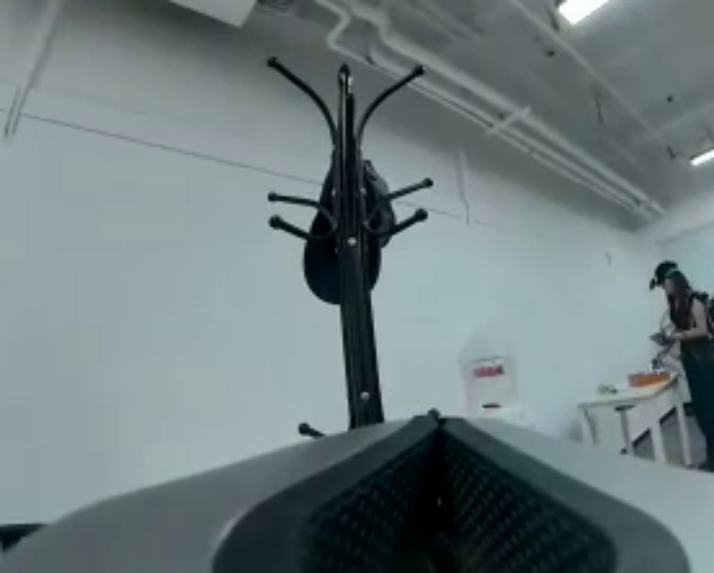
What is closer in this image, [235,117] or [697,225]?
[235,117]

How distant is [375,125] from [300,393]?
1614 mm

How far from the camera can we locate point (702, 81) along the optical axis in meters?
2.768

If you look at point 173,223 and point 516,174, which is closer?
point 173,223

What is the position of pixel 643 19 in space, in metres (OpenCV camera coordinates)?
(2.328, -2.225, 2.213)

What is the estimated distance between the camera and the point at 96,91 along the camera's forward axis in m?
1.437

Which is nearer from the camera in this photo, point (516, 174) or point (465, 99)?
point (465, 99)

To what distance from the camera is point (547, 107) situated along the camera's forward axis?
3073 mm

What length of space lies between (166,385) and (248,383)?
0.314 meters

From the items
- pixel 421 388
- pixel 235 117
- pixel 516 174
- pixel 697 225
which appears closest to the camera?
pixel 235 117

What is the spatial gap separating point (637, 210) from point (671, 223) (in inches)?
28.62

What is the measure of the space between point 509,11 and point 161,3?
7.482 ft

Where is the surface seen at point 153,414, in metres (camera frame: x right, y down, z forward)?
(-0.732, 0.461, 1.353)

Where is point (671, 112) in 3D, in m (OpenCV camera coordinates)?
(3.628, -1.993, 3.307)

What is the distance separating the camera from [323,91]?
211.5 cm

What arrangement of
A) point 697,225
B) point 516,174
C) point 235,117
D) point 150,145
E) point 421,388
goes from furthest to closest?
point 697,225, point 516,174, point 421,388, point 235,117, point 150,145

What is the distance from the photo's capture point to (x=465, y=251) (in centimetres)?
245.6

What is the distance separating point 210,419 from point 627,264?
4.868 meters

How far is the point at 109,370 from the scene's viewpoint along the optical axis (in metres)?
1.308

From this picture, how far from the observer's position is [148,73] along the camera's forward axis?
5.170ft

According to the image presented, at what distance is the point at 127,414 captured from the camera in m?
1.307

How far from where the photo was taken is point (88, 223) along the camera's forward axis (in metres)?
1.359

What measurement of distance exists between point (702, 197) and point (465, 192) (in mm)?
3806
